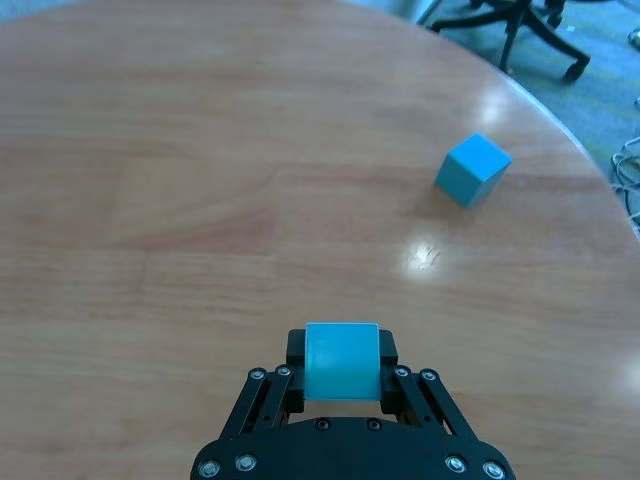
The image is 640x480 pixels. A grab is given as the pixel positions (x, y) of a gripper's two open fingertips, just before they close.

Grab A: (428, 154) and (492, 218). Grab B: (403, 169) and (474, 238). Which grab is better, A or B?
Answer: A

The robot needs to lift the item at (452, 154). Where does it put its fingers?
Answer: [[434, 148], [509, 208]]

